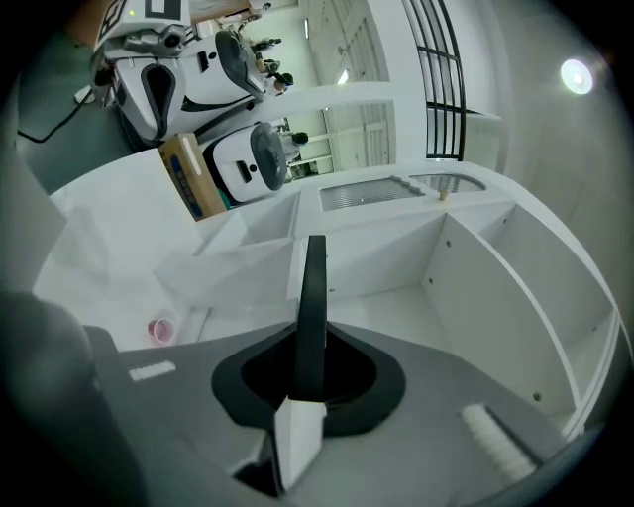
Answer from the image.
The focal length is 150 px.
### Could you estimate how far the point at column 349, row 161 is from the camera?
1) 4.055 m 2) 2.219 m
1

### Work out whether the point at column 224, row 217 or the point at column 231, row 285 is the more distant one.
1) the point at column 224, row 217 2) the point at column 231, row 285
1

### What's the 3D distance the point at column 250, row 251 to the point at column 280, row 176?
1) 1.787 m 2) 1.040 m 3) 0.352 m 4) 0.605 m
2

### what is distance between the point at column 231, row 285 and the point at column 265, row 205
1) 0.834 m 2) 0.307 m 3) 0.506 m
2

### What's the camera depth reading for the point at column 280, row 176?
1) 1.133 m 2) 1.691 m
1

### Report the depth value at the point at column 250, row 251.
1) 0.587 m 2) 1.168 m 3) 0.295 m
3

